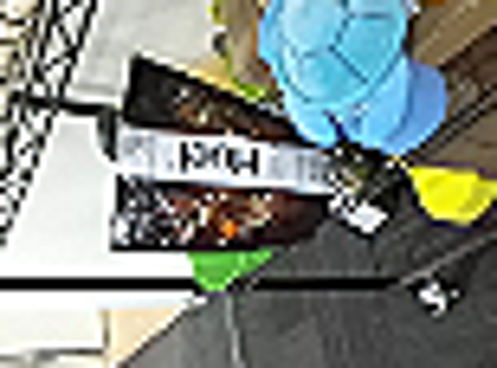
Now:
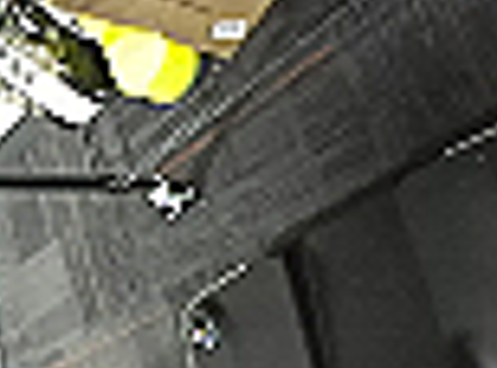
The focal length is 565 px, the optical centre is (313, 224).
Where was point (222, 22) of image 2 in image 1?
out of view
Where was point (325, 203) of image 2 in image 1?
out of view
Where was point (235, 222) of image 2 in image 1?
out of view
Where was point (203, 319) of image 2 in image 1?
out of view
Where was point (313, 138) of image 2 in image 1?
out of view
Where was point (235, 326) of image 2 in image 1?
out of view
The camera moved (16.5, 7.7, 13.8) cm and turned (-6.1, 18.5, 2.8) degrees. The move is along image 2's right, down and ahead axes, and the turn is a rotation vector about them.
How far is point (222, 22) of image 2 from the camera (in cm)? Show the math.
Same point in image 1: out of view, so can't triangulate
Depth by eye ≈ 79.7 cm
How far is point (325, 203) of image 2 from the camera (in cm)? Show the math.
Same point in image 1: out of view, so can't triangulate
Depth by eye ≈ 104.0 cm
